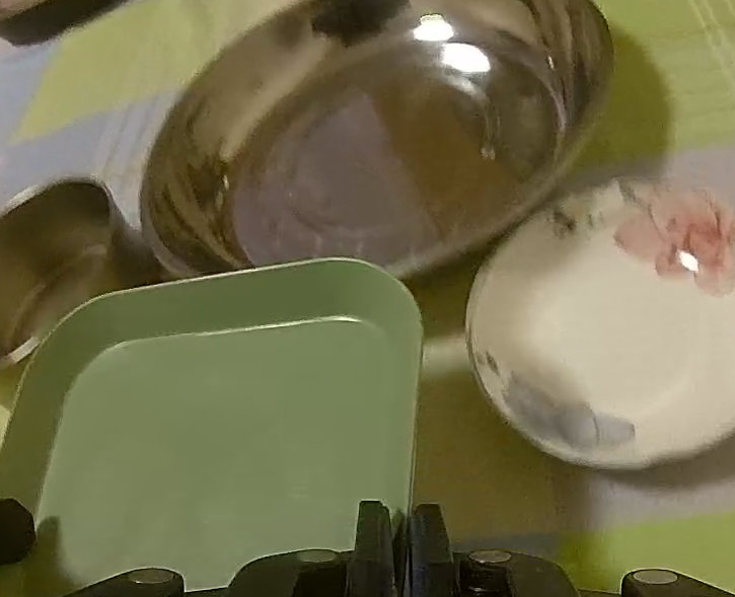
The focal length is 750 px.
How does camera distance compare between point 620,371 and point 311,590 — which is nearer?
point 311,590

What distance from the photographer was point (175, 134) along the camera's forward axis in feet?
1.160

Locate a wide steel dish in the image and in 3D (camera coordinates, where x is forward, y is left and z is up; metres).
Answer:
(378,115), at (0.341, -0.005, 0.084)

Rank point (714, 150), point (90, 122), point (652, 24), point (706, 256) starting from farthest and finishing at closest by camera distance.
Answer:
point (90, 122) > point (652, 24) > point (714, 150) > point (706, 256)

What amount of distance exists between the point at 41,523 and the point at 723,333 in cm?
21.2

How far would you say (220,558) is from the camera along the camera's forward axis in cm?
16.9

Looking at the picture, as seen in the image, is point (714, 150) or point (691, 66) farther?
point (691, 66)

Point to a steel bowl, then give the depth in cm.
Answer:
(31,277), 36.9 cm

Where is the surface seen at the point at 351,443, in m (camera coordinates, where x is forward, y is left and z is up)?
(0.173, 0.004, -0.033)

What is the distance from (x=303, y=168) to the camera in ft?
1.117

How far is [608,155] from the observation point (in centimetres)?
28.4

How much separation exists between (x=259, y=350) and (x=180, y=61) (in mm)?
334

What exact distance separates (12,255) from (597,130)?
0.288 m

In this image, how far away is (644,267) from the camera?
0.242 metres

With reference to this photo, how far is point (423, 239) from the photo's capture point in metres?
0.287

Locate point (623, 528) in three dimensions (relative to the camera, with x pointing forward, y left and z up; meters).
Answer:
(0.203, -0.074, -0.066)

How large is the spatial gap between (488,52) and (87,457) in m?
0.244

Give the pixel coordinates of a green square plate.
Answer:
(224, 420)

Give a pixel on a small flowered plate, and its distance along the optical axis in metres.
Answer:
(636, 329), 0.237 metres

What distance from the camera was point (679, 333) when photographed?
0.230m

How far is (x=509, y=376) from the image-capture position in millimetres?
228
